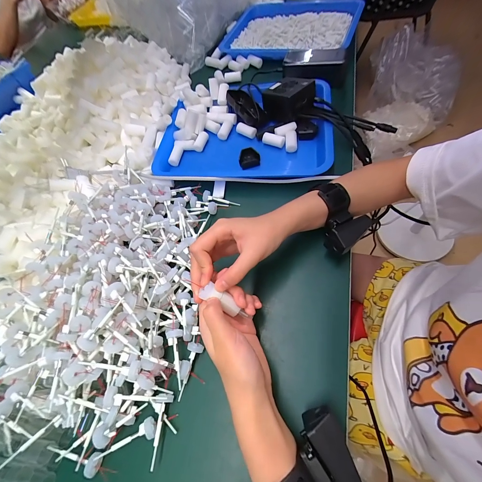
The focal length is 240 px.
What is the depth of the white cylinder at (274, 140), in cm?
44.8
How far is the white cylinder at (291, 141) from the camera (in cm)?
44.6
